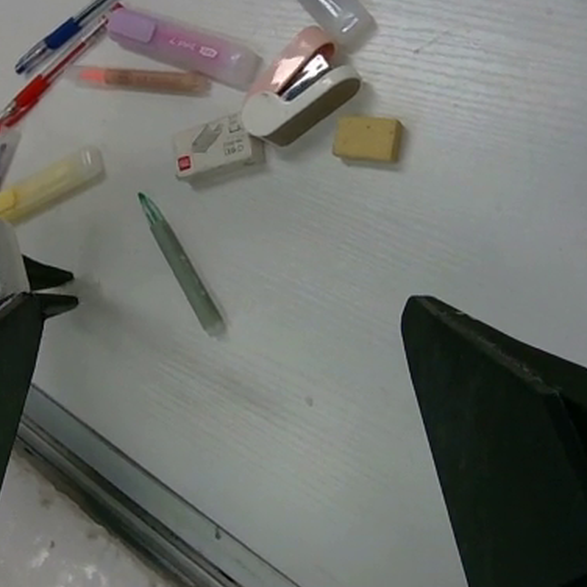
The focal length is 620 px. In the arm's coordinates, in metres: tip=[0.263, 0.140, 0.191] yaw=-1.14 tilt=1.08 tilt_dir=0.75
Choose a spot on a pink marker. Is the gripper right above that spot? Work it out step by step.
Pink marker: at (180, 44)
Going straight down, the gripper lands at: (413, 306)
Offset right in the picture ≈ -0.133 m
Offset up in the picture ≈ 0.163 m
Picture right, in the arm's axes = (cos(yaw), sin(yaw)) = (cos(-1.14), sin(-1.14)) = (0.418, -0.909)
Picture up, in the arm's axes = (-sin(yaw), cos(yaw)) = (0.909, 0.418)
Move = offset right · picture right + offset up · picture up = -0.133 · (0.418, -0.909) + 0.163 · (0.909, 0.418) = (0.093, 0.189) m
New position = tip + move = (0.263, 0.140) + (0.093, 0.189) = (0.356, 0.329) m
Length of the move = √(0.093² + 0.189²) = 0.211 m
Lined up (within 0.02 m)? 0.211 ≥ 0.02, so no
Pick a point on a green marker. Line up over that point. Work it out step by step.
Green marker: at (186, 277)
Going straight down, the gripper lands at: (413, 306)
Offset right in the picture ≈ -0.134 m
Offset up in the picture ≈ 0.018 m
Picture right, in the arm's axes = (cos(yaw), sin(yaw)) = (cos(-1.14), sin(-1.14)) = (0.418, -0.909)
Picture up, in the arm's axes = (-sin(yaw), cos(yaw)) = (0.909, 0.418)
Move = offset right · picture right + offset up · picture up = -0.134 · (0.418, -0.909) + 0.018 · (0.909, 0.418) = (-0.040, 0.129) m
New position = tip + move = (0.263, 0.140) + (-0.040, 0.129) = (0.223, 0.269) m
Length of the move = √((-0.040)² + 0.129²) = 0.135 m
Lined up before the move (within 0.02 m)? 0.135 ≥ 0.02, so no
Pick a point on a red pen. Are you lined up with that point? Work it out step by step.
Red pen: at (38, 86)
Going straight down, the gripper lands at: (413, 306)
Offset right in the picture ≈ -0.266 m
Offset up in the picture ≈ 0.163 m
Picture right, in the arm's axes = (cos(yaw), sin(yaw)) = (cos(-1.14), sin(-1.14)) = (0.418, -0.909)
Picture up, in the arm's axes = (-sin(yaw), cos(yaw)) = (0.909, 0.418)
Move = offset right · picture right + offset up · picture up = -0.266 · (0.418, -0.909) + 0.163 · (0.909, 0.418) = (0.037, 0.310) m
New position = tip + move = (0.263, 0.140) + (0.037, 0.310) = (0.300, 0.450) m
Length of the move = √(0.037² + 0.310²) = 0.312 m
Lined up (within 0.02 m)? 0.312 ≥ 0.02, so no
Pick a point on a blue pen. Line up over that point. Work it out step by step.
Blue pen: at (69, 28)
Going straight down, the gripper lands at: (413, 306)
Offset right in the picture ≈ -0.235 m
Offset up in the picture ≈ 0.202 m
Picture right, in the arm's axes = (cos(yaw), sin(yaw)) = (cos(-1.14), sin(-1.14)) = (0.418, -0.909)
Picture up, in the arm's axes = (-sin(yaw), cos(yaw)) = (0.909, 0.418)
Move = offset right · picture right + offset up · picture up = -0.235 · (0.418, -0.909) + 0.202 · (0.909, 0.418) = (0.085, 0.298) m
New position = tip + move = (0.263, 0.140) + (0.085, 0.298) = (0.348, 0.438) m
Length of the move = √(0.085² + 0.298²) = 0.310 m
Lined up before the move (within 0.02 m)? 0.310 ≥ 0.02, so no
